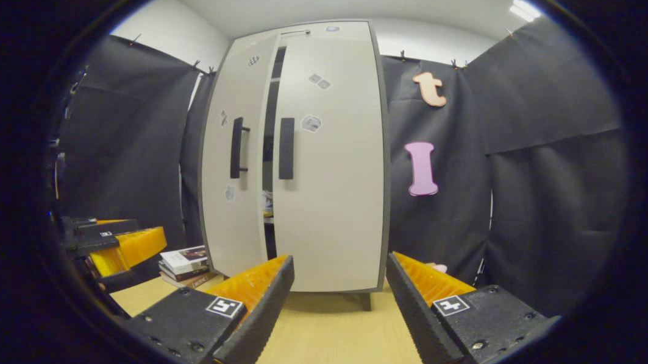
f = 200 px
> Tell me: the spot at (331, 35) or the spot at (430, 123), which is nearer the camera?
The spot at (331, 35) is closer.
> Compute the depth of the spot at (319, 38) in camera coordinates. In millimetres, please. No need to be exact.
About 439 mm.
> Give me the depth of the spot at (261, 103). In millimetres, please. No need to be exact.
The camera is 389 mm from the spot at (261, 103).
